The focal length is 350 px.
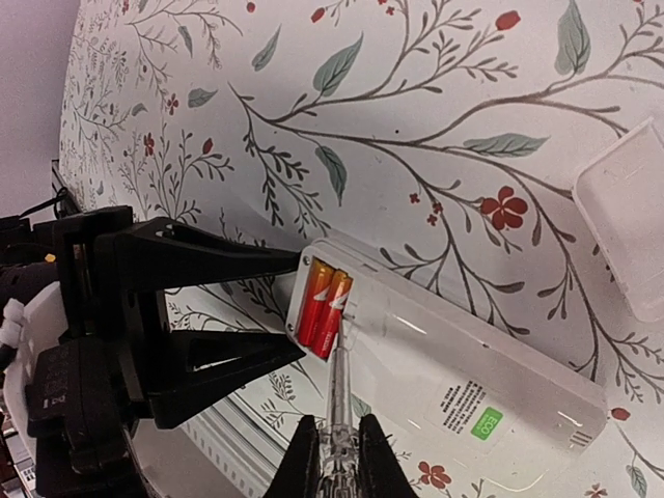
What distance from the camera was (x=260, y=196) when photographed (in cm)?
17.6

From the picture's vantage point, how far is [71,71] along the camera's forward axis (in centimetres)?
36.7

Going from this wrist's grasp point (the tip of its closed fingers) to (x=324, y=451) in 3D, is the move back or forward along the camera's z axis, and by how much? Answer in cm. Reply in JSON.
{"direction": "back", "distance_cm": 2.0}

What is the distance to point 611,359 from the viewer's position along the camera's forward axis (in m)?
0.094

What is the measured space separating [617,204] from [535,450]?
87 mm

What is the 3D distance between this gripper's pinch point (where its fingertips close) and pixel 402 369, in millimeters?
40

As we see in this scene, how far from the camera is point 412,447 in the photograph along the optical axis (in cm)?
15.0

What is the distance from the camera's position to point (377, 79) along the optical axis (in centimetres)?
12.7

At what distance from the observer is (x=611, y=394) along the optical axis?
0.094m

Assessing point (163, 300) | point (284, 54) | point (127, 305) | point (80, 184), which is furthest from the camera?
point (80, 184)

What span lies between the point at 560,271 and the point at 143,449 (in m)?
0.604

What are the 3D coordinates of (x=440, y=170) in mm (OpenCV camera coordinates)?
(38, -27, 121)

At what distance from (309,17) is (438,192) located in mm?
99

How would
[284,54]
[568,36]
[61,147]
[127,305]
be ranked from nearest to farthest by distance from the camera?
[568,36] < [127,305] < [284,54] < [61,147]

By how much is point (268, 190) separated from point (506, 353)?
0.422 ft

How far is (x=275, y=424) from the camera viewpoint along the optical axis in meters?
0.209

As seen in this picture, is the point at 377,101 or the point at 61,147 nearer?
the point at 377,101

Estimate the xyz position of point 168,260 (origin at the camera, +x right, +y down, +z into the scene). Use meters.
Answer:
(-0.062, 0.005, 0.122)

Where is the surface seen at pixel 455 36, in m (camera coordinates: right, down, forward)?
(0.044, -0.075, 0.106)

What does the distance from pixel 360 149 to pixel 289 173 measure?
0.129 feet

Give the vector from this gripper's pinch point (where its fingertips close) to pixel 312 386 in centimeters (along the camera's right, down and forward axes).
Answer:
(-1.3, 2.3, 8.7)

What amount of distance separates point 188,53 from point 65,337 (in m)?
0.182

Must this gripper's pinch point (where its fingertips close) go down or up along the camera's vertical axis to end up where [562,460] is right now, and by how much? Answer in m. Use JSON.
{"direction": "down", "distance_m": 0.022}

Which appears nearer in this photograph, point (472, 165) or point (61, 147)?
point (472, 165)

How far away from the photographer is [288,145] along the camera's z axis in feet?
0.521

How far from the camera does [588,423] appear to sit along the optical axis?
8.7cm

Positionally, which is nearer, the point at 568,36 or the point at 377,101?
the point at 568,36
